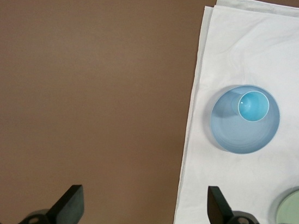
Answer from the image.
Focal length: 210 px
The vector from the spot at pixel column 40, row 79 to the blue plate at pixel column 230, row 129 has a length of 56.2 cm.
Measured from the camera, the blue plate at pixel column 230, row 129 is 60.0 cm away.
From where the picture was taken, the spot at pixel column 130, row 70 is about 59.6 cm away.
